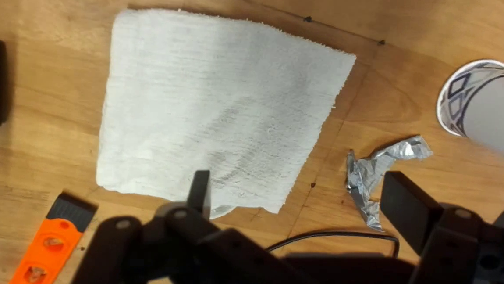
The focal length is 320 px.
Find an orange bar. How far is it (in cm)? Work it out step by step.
Pixel: (46, 258)
Opposite edges: (33, 239), (67, 259)
Size in the image = √((67 - 33)² + (259 - 239)²) = 39 px
Actual size ≈ 4.2 cm
Depth = focal length × actual size / size in the image = 320 × 4.2 / 39 = 34.5 cm
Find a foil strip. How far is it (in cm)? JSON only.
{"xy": [361, 186], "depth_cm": 34.2}
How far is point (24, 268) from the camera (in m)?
0.355
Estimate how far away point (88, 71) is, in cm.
27.7
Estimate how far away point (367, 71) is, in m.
0.289
